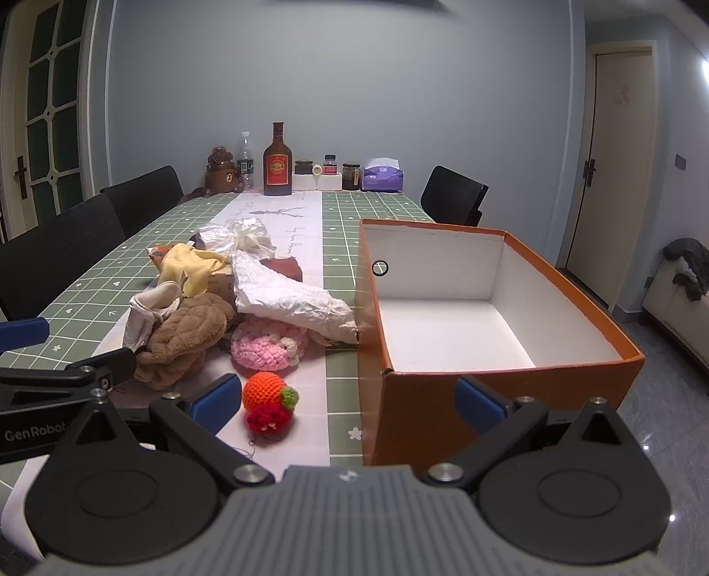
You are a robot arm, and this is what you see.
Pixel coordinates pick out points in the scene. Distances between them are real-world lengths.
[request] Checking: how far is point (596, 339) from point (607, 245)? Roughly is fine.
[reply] Somewhere around 2554 mm.
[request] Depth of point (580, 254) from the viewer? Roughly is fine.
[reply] 2349 mm or so.
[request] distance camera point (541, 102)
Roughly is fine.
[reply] Maybe 1090 mm.
